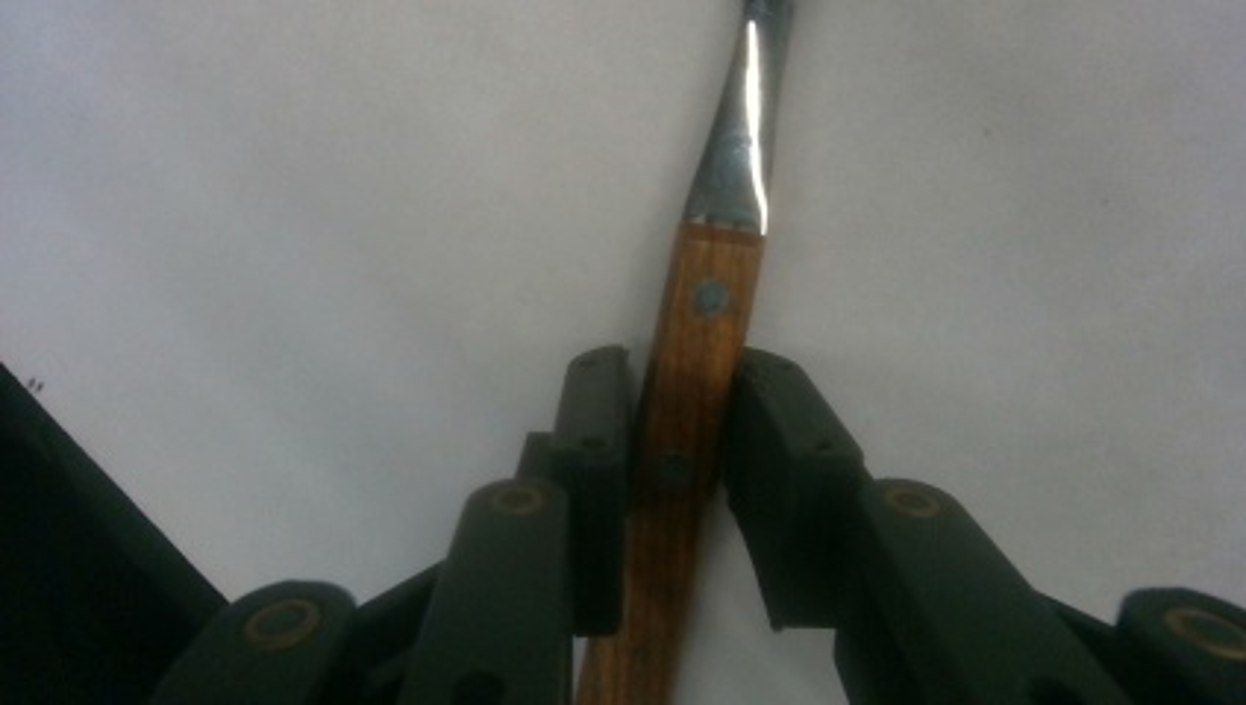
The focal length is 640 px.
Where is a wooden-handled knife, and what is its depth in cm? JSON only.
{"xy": [721, 239], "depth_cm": 8.2}
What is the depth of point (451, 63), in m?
0.108
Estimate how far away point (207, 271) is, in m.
0.115
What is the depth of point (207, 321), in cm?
11.6
